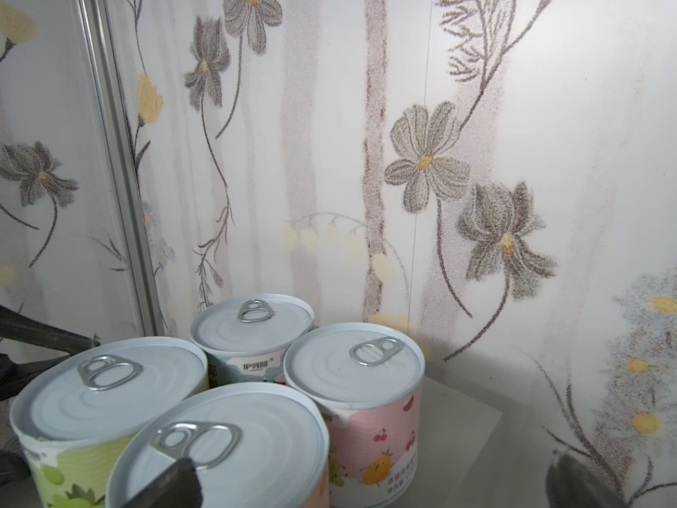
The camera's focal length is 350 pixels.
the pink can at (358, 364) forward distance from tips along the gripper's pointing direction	3.4in
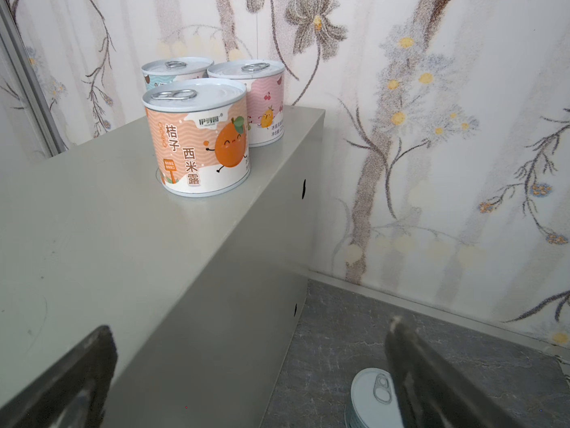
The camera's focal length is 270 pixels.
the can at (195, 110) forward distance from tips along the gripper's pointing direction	4.4in
